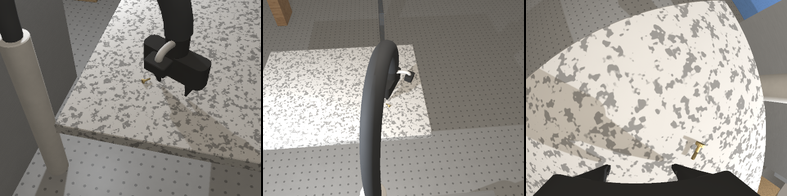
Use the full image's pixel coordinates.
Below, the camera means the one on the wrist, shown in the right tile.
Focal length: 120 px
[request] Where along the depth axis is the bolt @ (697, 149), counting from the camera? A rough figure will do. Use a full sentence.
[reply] From where the picture was taken, the bolt @ (697, 149) is about 13 centimeters away.
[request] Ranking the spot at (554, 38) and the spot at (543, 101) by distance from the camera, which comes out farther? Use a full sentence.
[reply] For the spot at (554, 38) versus the spot at (543, 101), the deeper object is the spot at (554, 38).
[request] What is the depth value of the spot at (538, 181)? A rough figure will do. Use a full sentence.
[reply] The photo places the spot at (538, 181) at a depth of 10 centimeters.
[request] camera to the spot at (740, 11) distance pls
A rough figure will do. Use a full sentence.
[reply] The distance between the camera and the spot at (740, 11) comes out to 91 centimeters.
